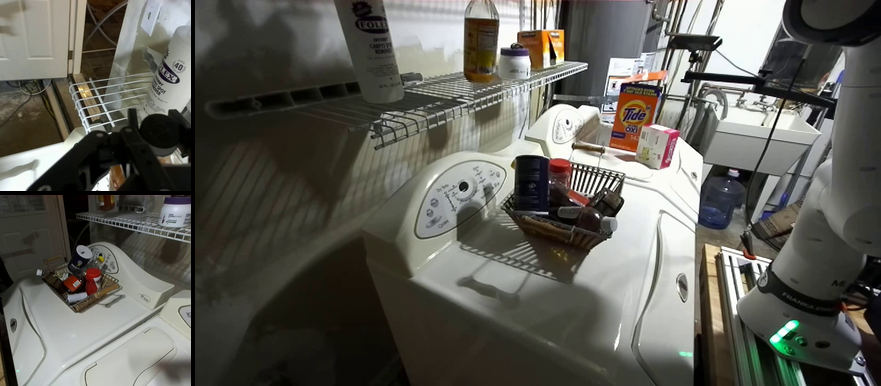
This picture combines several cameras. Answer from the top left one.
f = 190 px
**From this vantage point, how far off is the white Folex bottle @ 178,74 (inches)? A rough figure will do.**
12 in

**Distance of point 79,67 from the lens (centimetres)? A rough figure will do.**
192 cm

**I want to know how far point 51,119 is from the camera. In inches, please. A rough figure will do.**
69 in

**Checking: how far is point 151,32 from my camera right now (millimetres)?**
630 mm

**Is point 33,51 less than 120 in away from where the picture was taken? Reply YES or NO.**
YES

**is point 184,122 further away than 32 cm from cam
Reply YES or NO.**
NO

